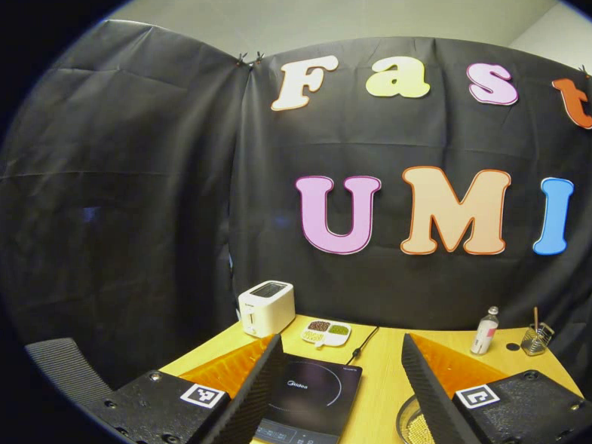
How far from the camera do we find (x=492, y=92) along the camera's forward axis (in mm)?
495

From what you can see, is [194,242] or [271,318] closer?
[271,318]

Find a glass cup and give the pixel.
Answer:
(532, 340)

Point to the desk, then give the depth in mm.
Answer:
(381, 408), 358 mm

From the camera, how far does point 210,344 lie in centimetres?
66.5

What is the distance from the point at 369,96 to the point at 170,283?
107.0 cm

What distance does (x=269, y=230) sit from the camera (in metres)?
0.932

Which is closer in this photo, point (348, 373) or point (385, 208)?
point (348, 373)

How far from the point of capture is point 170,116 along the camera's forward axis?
0.753m

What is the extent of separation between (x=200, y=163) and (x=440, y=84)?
3.146 feet

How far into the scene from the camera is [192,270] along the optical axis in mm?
929

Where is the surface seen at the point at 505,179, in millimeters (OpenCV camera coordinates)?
(619, -159, 513)

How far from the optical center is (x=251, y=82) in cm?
96.5

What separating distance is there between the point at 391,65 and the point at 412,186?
55.1 cm

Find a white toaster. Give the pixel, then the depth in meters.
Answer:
(266,307), 0.702 meters

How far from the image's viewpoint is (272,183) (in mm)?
915

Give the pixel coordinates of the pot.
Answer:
(418, 431)

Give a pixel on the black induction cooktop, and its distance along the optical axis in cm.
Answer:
(311, 403), 36.5 cm

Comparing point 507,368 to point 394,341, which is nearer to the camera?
point 507,368

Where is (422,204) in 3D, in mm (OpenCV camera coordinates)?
(372, -62, 642)

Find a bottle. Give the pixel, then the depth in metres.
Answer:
(484, 330), 0.452 metres

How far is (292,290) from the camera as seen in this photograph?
848 mm

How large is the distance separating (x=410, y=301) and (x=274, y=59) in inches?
51.20
